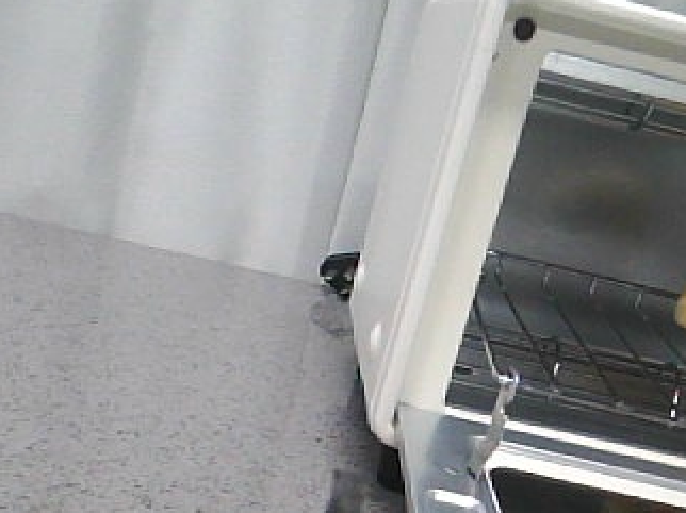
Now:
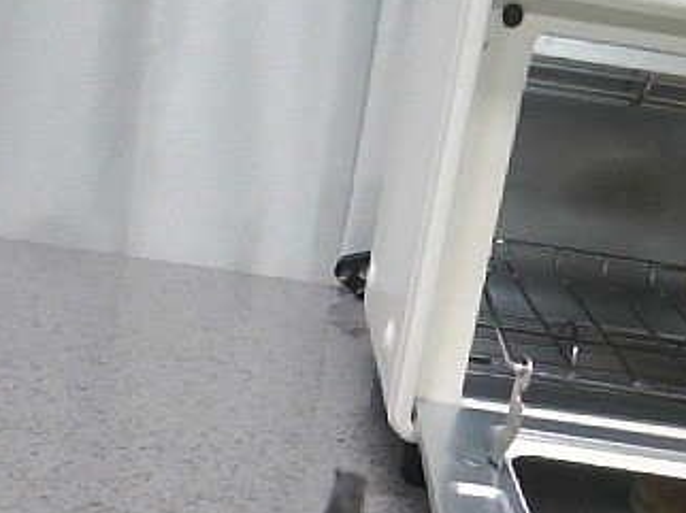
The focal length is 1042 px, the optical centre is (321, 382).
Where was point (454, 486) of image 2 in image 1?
[432, 493]
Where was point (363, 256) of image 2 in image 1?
[350, 257]
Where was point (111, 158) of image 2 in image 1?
[105, 139]
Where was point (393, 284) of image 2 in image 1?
[381, 287]
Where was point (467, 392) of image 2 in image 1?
[450, 401]
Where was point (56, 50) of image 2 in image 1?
[57, 25]
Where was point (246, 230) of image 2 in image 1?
[235, 222]
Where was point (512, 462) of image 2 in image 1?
[490, 474]
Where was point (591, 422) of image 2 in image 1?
[570, 439]
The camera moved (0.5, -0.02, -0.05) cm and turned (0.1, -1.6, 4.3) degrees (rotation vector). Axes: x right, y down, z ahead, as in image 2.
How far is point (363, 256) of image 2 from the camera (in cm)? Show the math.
Same point in image 1: (350, 257)
Lens distortion: small
With the camera's turn undone = (350, 257) rotated by (-0.1, 1.6, -4.3) degrees = (370, 256)
Parallax in x = 370 − 363 = 7 px, too small to triangulate
Depth by eye ≈ 75.8 cm
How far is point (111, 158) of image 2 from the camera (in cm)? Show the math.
Same point in image 1: (105, 139)
Lens distortion: small
With the camera's turn undone = (105, 139) rotated by (-0.1, 1.6, -4.3) degrees = (118, 158)
Parallax in x = 118 − 111 = 7 px, too small to triangulate
Depth by eye ≈ 74.2 cm
